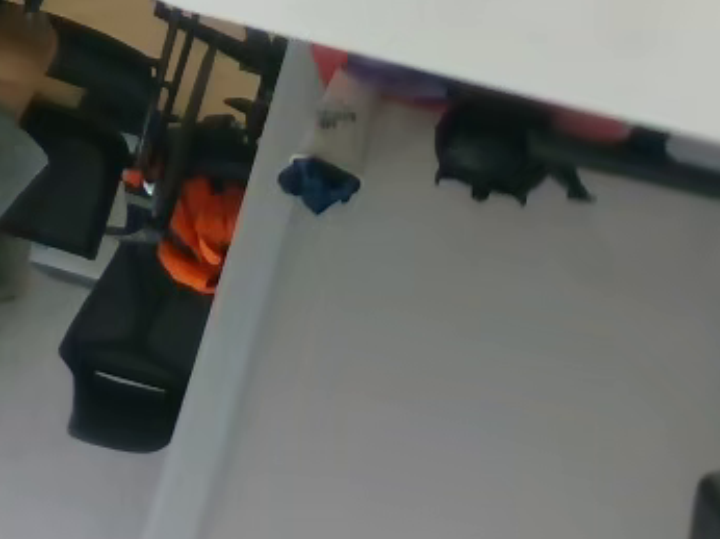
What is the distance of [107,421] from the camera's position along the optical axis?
360.9 cm

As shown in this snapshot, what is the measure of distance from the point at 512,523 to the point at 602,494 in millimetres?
104

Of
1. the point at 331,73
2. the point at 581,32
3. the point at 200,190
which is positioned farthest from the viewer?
the point at 200,190

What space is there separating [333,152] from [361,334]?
21.5 centimetres

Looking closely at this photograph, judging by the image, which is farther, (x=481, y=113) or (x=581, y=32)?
(x=481, y=113)

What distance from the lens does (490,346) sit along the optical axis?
4.823ft

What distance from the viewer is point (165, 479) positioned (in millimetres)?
1503

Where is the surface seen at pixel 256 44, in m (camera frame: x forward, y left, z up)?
(3.290, 0.266, 0.581)

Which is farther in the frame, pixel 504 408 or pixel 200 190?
pixel 200 190

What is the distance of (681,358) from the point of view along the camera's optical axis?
4.695ft

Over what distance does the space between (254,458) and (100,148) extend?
169.6 cm

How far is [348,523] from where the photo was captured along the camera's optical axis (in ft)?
4.77

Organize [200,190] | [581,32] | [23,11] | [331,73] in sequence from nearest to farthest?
[581,32], [23,11], [331,73], [200,190]

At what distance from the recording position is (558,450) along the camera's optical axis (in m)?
1.43

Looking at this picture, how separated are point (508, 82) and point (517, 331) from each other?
851 mm

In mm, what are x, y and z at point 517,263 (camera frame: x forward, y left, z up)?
(1483, -183, 7)

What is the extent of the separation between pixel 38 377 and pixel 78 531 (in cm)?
61.3

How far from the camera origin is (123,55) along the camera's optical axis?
2.88 m

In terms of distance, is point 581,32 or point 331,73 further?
point 331,73

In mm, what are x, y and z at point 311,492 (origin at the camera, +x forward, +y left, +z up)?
(1469, 56, -258)

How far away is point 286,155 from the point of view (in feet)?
5.12

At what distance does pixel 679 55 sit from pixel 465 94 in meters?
0.88

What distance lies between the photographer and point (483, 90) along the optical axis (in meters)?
1.41
